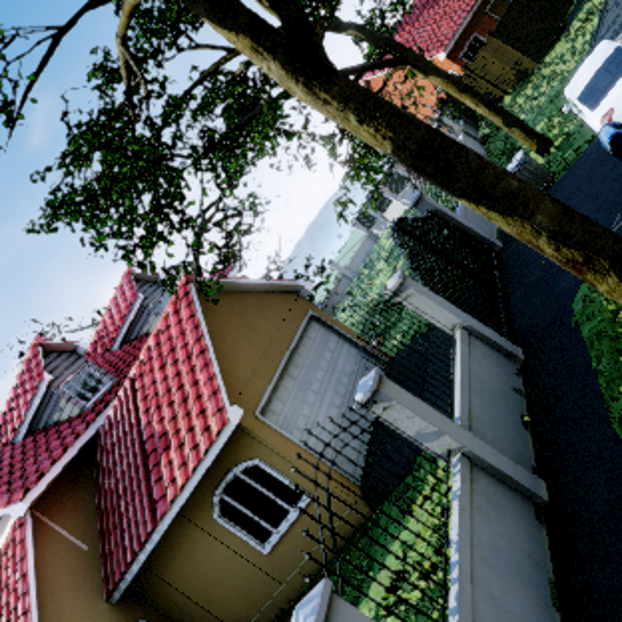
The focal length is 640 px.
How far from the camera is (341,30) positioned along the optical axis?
18000 millimetres

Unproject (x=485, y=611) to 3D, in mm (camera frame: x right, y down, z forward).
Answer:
(1528, 2641, 6198)

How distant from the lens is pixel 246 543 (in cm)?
1423

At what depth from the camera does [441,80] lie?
17.6 meters

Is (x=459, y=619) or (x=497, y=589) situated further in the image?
(x=497, y=589)

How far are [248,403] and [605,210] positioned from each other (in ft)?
25.4

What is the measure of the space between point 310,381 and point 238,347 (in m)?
1.97

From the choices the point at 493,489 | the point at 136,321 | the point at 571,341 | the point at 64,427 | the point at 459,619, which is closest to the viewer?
the point at 459,619

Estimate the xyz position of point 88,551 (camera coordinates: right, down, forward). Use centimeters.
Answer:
(-547, 574, 1588)

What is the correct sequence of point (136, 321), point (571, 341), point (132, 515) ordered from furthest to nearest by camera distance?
point (136, 321)
point (132, 515)
point (571, 341)

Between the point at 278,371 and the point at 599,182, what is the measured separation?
25.5 ft

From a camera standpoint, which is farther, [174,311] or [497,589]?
[174,311]

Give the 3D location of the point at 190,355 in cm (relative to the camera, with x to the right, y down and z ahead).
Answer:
(-272, 93, 1417)

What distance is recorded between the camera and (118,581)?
1491 cm

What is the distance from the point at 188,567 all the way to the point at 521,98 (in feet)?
74.0

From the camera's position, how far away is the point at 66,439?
56.7ft

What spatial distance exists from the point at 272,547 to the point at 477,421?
7.05 meters

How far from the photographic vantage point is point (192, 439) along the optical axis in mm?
13218

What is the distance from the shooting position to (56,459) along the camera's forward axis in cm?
1661

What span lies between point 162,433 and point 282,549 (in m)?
3.53

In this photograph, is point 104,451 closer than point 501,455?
No

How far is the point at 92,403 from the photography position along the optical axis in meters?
19.3

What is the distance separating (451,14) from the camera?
34401mm
